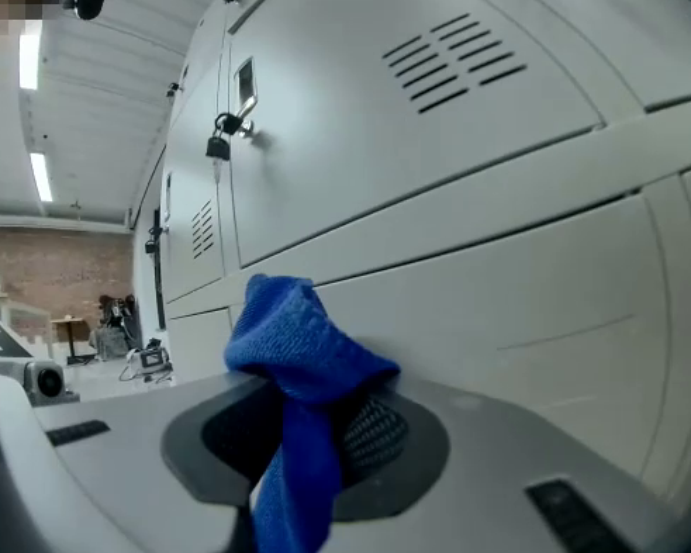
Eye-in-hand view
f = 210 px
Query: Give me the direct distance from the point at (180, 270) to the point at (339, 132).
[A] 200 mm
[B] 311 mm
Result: B
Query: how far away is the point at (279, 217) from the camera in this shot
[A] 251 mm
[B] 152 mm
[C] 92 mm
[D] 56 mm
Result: B
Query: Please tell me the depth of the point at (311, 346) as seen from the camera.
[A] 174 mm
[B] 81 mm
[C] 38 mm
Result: B
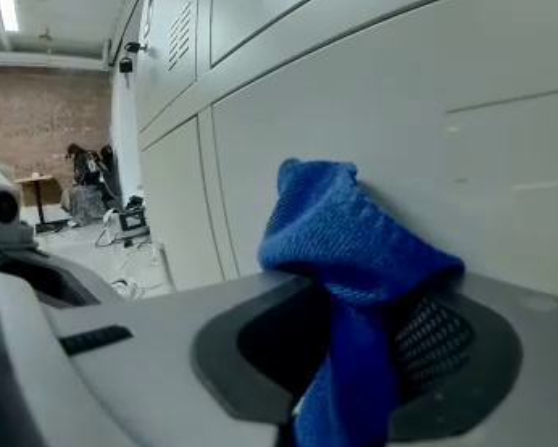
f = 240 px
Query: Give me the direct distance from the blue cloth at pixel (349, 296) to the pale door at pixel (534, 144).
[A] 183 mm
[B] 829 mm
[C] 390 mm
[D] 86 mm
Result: D
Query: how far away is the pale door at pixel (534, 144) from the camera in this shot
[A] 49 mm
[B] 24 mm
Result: A
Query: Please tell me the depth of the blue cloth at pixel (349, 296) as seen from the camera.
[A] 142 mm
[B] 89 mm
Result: B
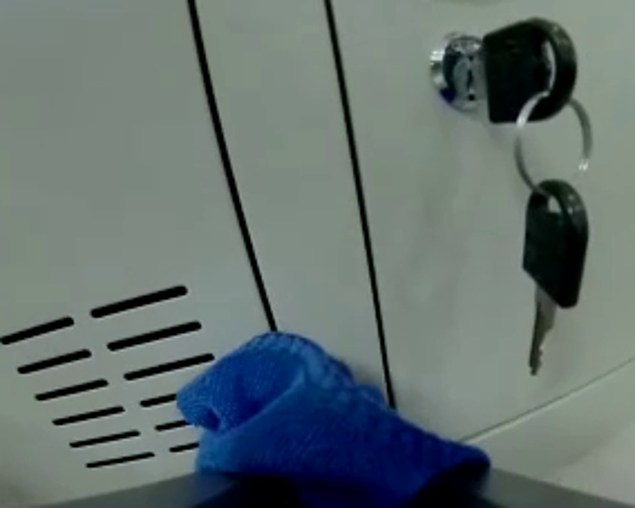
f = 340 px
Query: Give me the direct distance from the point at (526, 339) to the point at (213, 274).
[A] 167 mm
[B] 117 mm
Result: B
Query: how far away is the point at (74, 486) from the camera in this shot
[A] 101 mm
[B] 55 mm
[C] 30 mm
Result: A
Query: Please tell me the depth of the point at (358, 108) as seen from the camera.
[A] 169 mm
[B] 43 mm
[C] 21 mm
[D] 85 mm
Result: D
